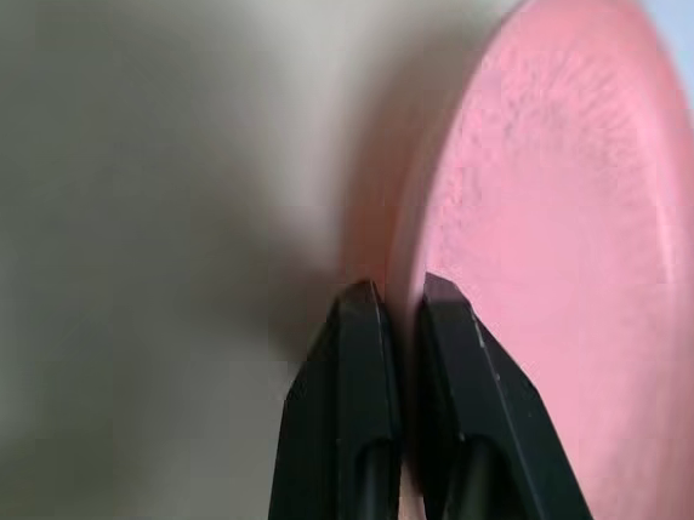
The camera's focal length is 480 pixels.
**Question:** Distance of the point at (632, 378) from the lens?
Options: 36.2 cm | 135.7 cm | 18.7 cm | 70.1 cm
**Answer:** 18.7 cm

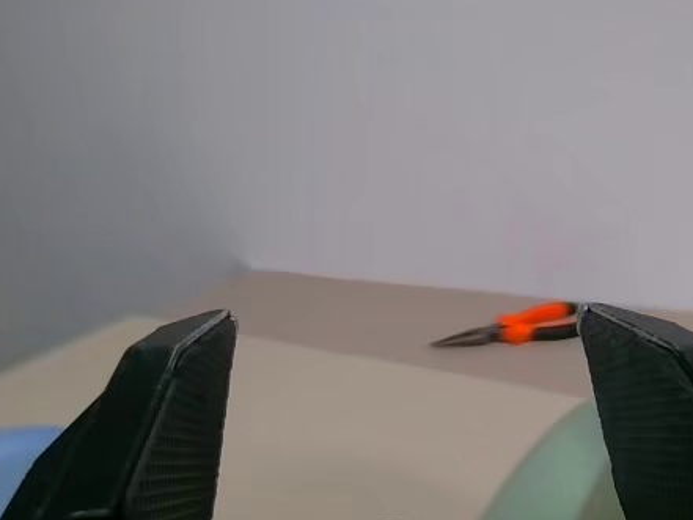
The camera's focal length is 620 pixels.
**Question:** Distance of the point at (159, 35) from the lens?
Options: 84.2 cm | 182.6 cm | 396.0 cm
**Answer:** 84.2 cm

